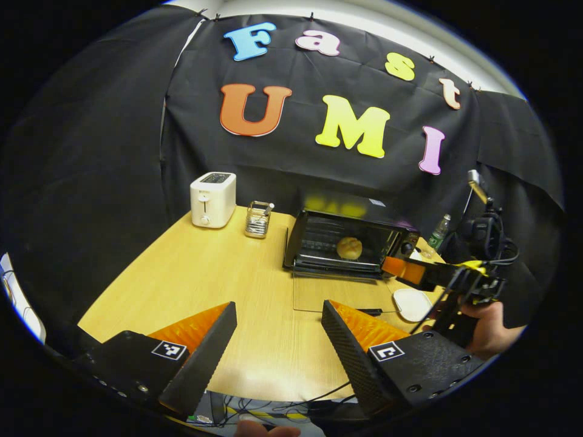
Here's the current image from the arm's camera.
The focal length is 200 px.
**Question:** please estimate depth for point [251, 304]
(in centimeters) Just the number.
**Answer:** 34.1

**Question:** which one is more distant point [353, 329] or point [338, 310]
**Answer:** point [338, 310]

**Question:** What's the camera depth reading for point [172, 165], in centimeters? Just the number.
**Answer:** 73.4

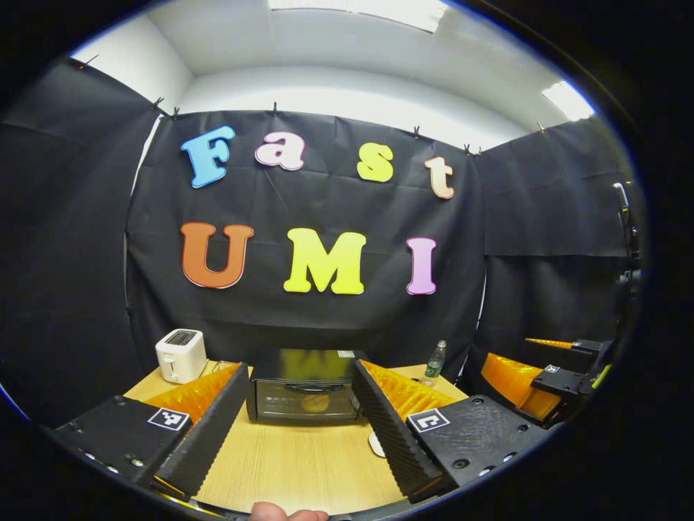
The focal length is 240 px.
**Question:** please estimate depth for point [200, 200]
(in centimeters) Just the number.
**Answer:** 78.5

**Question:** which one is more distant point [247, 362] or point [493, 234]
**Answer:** point [493, 234]

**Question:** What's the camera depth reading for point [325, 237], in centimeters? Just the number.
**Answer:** 95.2

